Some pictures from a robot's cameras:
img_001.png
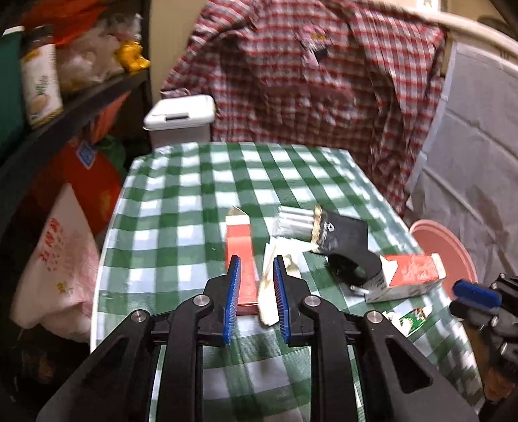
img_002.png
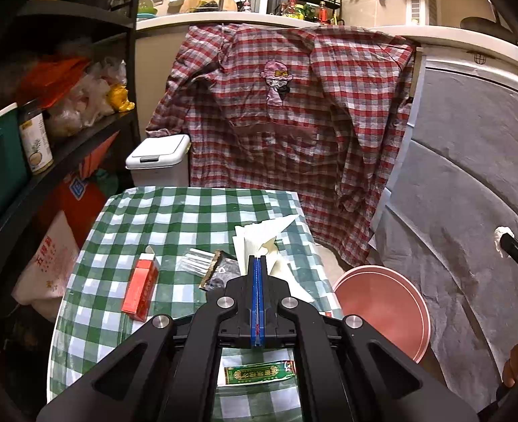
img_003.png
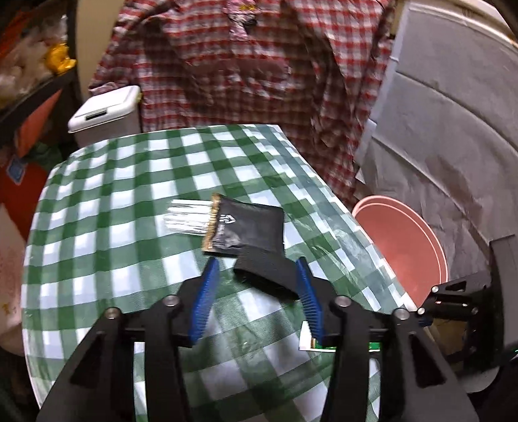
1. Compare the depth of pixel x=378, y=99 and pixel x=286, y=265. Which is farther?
Pixel x=378, y=99
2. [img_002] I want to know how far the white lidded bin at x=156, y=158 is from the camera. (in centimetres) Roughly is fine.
55 cm
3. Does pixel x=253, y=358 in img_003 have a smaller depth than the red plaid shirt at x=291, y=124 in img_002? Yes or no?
Yes
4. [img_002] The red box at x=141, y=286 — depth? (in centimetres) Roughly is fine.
24 cm
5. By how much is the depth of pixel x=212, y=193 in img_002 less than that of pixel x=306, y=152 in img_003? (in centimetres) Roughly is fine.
19 cm
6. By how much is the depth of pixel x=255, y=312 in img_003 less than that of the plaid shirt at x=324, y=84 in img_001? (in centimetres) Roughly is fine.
37 cm
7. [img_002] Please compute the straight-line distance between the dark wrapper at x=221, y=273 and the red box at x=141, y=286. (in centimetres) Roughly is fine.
12 cm
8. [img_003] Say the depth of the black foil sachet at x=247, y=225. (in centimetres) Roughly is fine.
22 cm
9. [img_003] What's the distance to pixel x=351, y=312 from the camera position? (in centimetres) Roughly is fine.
7 cm
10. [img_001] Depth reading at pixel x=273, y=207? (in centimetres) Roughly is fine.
30 cm
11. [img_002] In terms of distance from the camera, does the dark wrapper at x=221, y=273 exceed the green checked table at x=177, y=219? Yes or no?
No
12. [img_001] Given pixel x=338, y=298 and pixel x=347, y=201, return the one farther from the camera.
Pixel x=347, y=201
